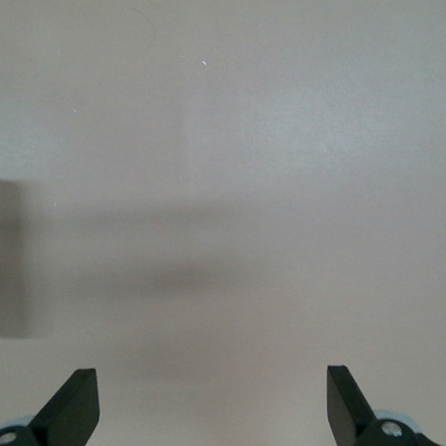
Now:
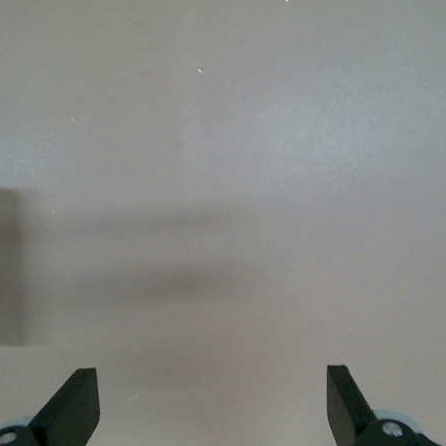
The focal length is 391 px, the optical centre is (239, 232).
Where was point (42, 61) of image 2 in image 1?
[45, 51]
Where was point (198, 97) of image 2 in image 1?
[202, 89]
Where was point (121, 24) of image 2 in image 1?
[124, 14]
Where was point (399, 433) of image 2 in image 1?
on the gripper
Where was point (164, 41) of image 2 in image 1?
[168, 32]
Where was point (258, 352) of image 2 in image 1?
[260, 347]
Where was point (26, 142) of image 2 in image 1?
[28, 133]
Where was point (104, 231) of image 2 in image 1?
[106, 224]
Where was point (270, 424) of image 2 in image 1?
[271, 419]
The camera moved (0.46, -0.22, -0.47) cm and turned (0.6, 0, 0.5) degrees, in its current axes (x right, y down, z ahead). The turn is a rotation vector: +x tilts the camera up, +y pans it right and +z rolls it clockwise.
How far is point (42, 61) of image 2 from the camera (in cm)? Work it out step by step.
Match in image 1: (45, 51)
Lens distortion: small
With the camera's turn undone = (45, 51) rotated by (-0.6, 0, -0.5) degrees = (44, 58)
Disparity in y = 58 - 61 = -3 px, too small to triangulate
Depth ~ 56.1 cm
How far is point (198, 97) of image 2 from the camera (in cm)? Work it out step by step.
Match in image 1: (202, 89)
Lens distortion: small
With the camera's turn undone = (202, 89) rotated by (-0.6, 0, -0.5) degrees = (201, 94)
Disparity in x = 201 - 198 = 3 px, too small to triangulate
Depth ~ 55.9 cm
